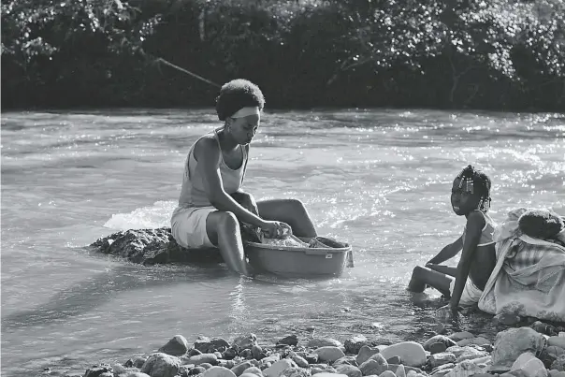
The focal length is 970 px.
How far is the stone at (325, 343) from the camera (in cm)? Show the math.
Endpoints: (307, 344), (342, 343)
Physical size ≈ 16.5 cm
Size in the image = √((342 − 307)² + (344 − 343)²) = 35 px
Distance from the camera = focal length × physical size / size in the image = 970 × 16.5 / 35 = 457.3 cm
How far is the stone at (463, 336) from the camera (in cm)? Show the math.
Endpoints: (450, 338), (471, 333)
Physical size ≈ 10.9 cm
Size in the image = √((471 − 450)² + (338 − 333)²) = 22 px
Distance from the camera = focal length × physical size / size in the image = 970 × 10.9 / 22 = 480.6 cm
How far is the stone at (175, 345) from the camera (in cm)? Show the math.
Endpoints: (158, 349), (188, 349)
Physical size ≈ 13.8 cm
Size in the image = 188 − 158 = 30 px
Distance from the camera = focal length × physical size / size in the image = 970 × 13.8 / 30 = 446.2 cm
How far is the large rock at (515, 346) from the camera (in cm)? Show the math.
Endpoints: (491, 364), (544, 337)
Physical size ≈ 25.8 cm
Size in the image = √((544 − 491)² + (364 − 337)²) = 59 px
Distance from the camera = focal length × physical size / size in the image = 970 × 25.8 / 59 = 424.2 cm
